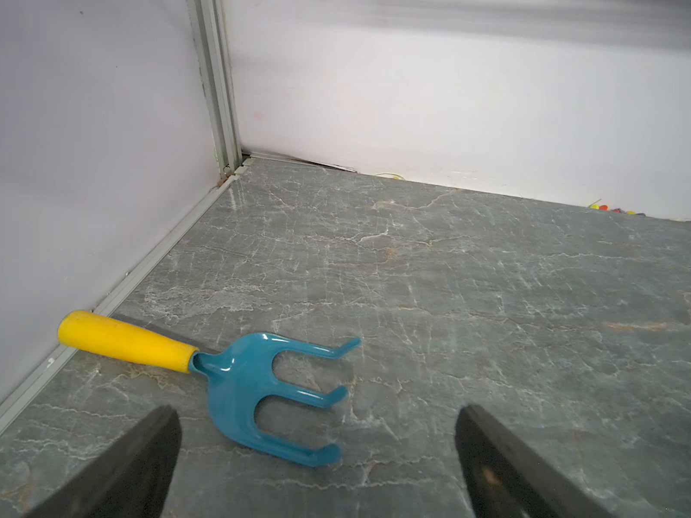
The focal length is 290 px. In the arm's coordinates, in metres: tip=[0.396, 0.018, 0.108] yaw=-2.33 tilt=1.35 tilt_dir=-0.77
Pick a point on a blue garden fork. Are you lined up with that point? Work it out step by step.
Blue garden fork: at (253, 394)
Spot straight below the gripper: (309, 503)
Gap right in the picture ≈ -0.038 m
Gap up in the picture ≈ 0.053 m
Picture right, in the arm's axes = (cos(yaw), sin(yaw)) = (cos(-2.33), sin(-2.33)) = (-0.688, -0.725)
Picture up, in the arm's axes = (-sin(yaw), cos(yaw)) = (0.725, -0.688)
Move = gap right × picture right + gap up × picture up = -0.038 × (-0.688, -0.725) + 0.053 × (0.725, -0.688) = (0.065, -0.009) m
Goal = tip + move = (0.396, 0.018) + (0.065, -0.009) = (0.461, 0.009) m
Length of the move = √(0.065² + (-0.009)²) = 0.066 m
Lined up (within 0.02 m)? 0.066 ≥ 0.02, so no
